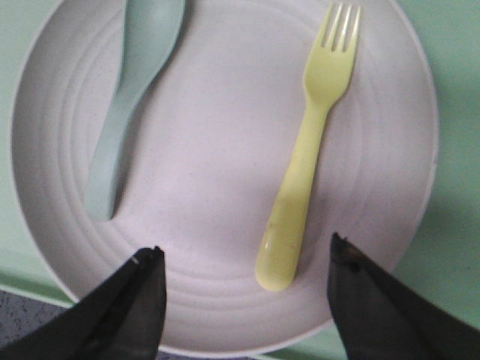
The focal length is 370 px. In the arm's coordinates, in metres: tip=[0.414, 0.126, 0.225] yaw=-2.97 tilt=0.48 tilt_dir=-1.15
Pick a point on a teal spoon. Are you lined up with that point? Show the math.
Teal spoon: pixel (152, 25)
Spot straight below the gripper: (266, 244)
Offset right in the image ≈ -0.060 m
Offset up in the image ≈ 0.126 m
Image right, in the arm's axes = (cos(yaw), sin(yaw)) = (cos(-2.97), sin(-2.97)) = (-0.985, -0.171)
Image up, in the arm's axes = (-sin(yaw), cos(yaw)) = (0.171, -0.985)
Move = offset right * image right + offset up * image up = -0.060 * (-0.985, -0.171) + 0.126 * (0.171, -0.985) = (0.081, -0.114) m
New position = tip + move = (0.414, 0.126) + (0.081, -0.114) = (0.495, 0.012) m
Distance to move = sqrt(0.081^2 + (-0.114)^2) = 0.140 m
Lined up (within 0.02 m)? 0.140 >= 0.02, so no
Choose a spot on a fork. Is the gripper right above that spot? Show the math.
Fork: pixel (327, 74)
Spot straight below the gripper: (266, 244)
Offset right in the image ≈ 0.038 m
Offset up in the image ≈ 0.095 m
Image right, in the arm's axes = (cos(yaw), sin(yaw)) = (cos(-2.97), sin(-2.97)) = (-0.985, -0.171)
Image up, in the arm's axes = (-sin(yaw), cos(yaw)) = (0.171, -0.985)
Move = offset right * image right + offset up * image up = 0.038 * (-0.985, -0.171) + 0.095 * (0.171, -0.985) = (-0.021, -0.100) m
New position = tip + move = (0.414, 0.126) + (-0.021, -0.100) = (0.393, 0.026) m
Distance to move = sqrt((-0.021)^2 + (-0.100)^2) = 0.102 m
Lined up (within 0.02 m)? 0.102 >= 0.02, so no
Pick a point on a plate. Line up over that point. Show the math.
Plate: pixel (219, 118)
Spot straight below the gripper: (266, 244)
Offset right in the image ≈ -0.026 m
Offset up in the image ≈ 0.073 m
Image right, in the arm's axes = (cos(yaw), sin(yaw)) = (cos(-2.97), sin(-2.97)) = (-0.985, -0.171)
Image up, in the arm's axes = (-sin(yaw), cos(yaw)) = (0.171, -0.985)
Move = offset right * image right + offset up * image up = -0.026 * (-0.985, -0.171) + 0.073 * (0.171, -0.985) = (0.038, -0.067) m
New position = tip + move = (0.414, 0.126) + (0.038, -0.067) = (0.452, 0.059) m
Distance to move = sqrt(0.038^2 + (-0.067)^2) = 0.077 m
Lined up before the move (within 0.02 m)? 0.077 >= 0.02, so no
